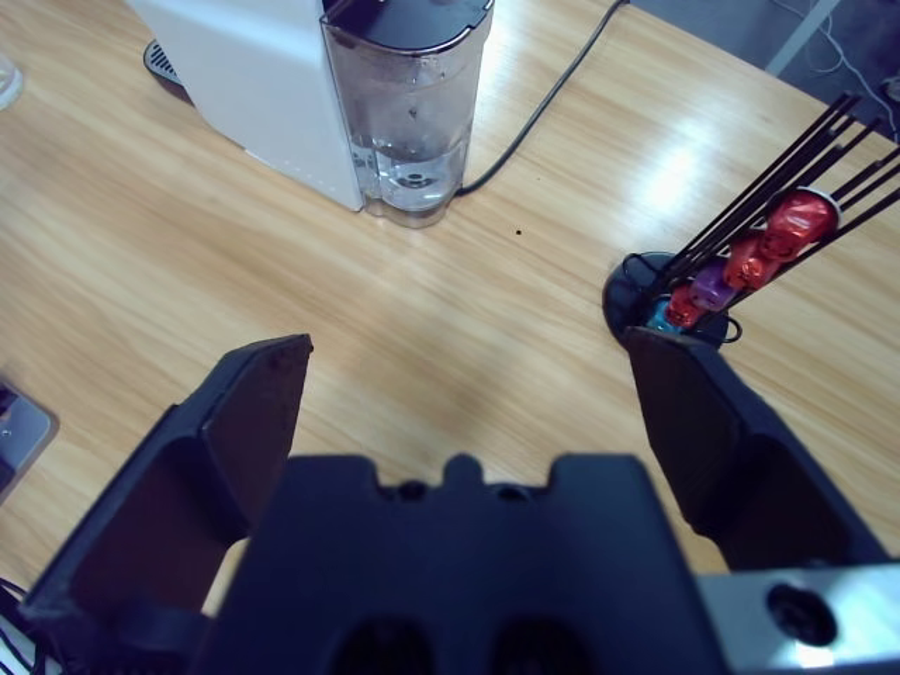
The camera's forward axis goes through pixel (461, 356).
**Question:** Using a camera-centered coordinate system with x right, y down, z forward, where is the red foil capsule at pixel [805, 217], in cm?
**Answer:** (17.7, -7.2, 21.3)

